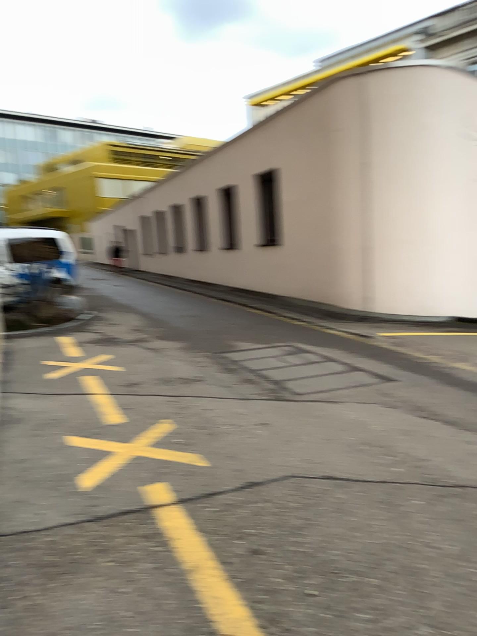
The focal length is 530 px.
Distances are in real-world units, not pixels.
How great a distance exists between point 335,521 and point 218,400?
226 centimetres

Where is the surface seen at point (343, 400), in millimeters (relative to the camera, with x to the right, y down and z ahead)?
(964, 814, 4809)

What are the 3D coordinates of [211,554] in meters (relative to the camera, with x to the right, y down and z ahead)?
(-0.13, 1.16, 2.52)

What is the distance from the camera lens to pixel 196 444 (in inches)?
152

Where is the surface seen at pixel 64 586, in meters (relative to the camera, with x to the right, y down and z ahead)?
(-0.75, 1.20, 2.28)

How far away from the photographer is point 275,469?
135 inches

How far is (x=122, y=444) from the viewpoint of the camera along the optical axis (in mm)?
3877

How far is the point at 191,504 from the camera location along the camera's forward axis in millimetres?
3006

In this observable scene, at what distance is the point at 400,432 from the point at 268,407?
3.84ft

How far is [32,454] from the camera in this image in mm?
3715

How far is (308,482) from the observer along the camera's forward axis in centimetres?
324

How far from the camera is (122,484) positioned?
3248mm

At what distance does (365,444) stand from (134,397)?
2.26 metres

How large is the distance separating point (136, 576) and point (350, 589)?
94 centimetres

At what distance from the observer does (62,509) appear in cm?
296

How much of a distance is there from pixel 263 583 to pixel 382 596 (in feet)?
1.65

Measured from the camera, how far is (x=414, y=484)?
317 centimetres
